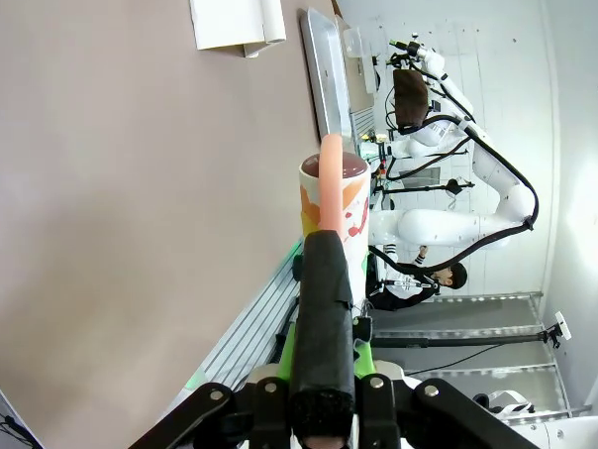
what is distance of the printed paper cup at 349,216 to the camera
a. 18.6 cm
b. 8.6 cm
c. 12.7 cm
a
Compute the depth of the pink stick at 331,187 in camera coordinates.
a. 31.9 cm
b. 60.7 cm
c. 16.8 cm
d. 8.8 cm
c
Let me check the distance from the pink stick at 331,187 to pixel 510,292.
a. 839.7 cm
b. 258.8 cm
c. 466.2 cm
c
How much is the distance from pixel 535,267 to the printed paper cup at 349,216?
a. 790.2 cm
b. 454.8 cm
b
